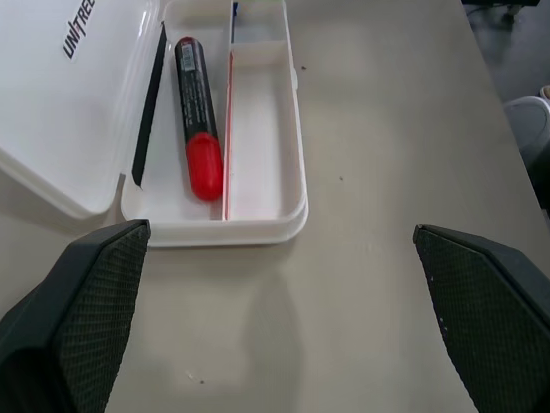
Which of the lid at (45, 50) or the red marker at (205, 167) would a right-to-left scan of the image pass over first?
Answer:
the red marker
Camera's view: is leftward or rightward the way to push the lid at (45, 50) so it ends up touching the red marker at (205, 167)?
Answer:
rightward
